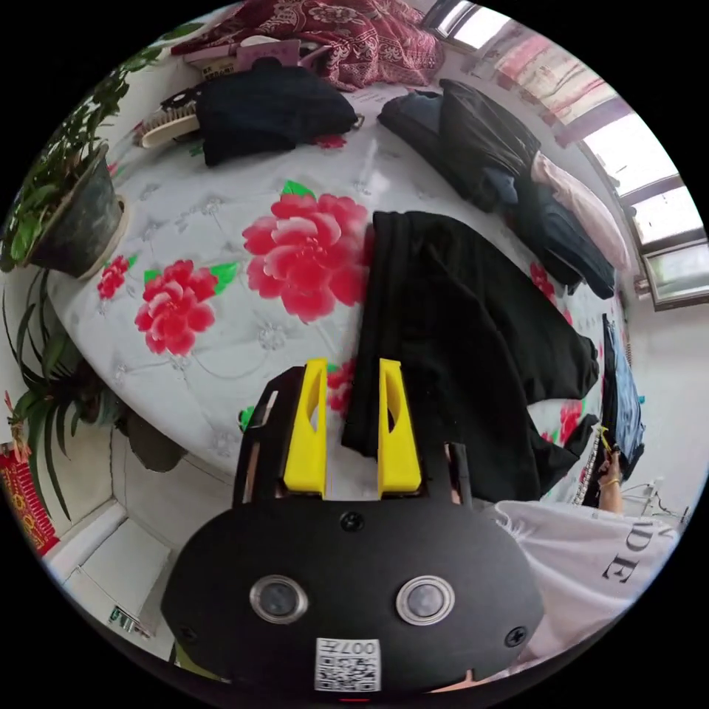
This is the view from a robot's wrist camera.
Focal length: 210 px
Could you check if the spot at (x=439, y=232) is closer to the camera than 56 centimeters? Yes
Looking at this photo, what's the depth of the spot at (x=263, y=297) (cm)? Tell me briefly. Maybe 21.3 centimeters.
Work out how far the spot at (x=382, y=239) is from the camera's viewpoint. Answer in cm. Tell me briefly. Approximately 22.7 centimeters.
